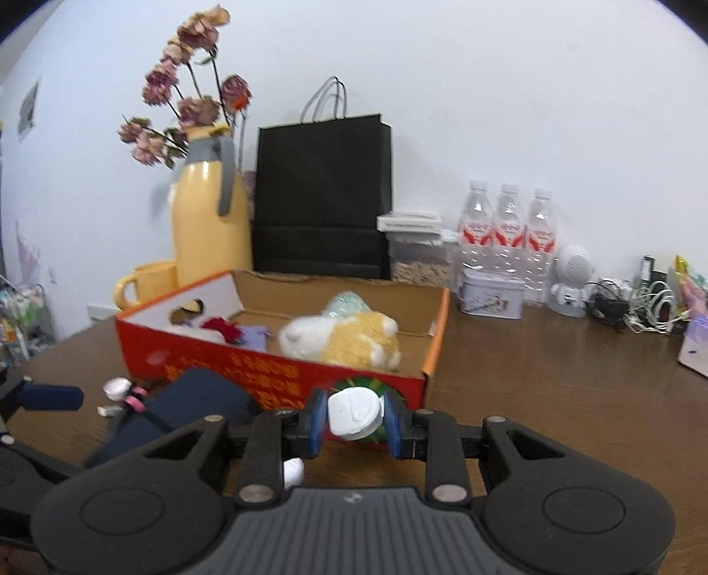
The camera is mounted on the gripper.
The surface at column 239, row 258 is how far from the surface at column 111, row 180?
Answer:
Best guess: 31.1 in.
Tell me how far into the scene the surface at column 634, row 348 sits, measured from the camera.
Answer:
It's 15.2 in away.
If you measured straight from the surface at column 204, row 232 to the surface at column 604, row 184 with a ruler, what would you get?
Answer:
Around 29.8 in, point to point.
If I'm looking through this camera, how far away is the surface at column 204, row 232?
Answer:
Close to 18.6 in.
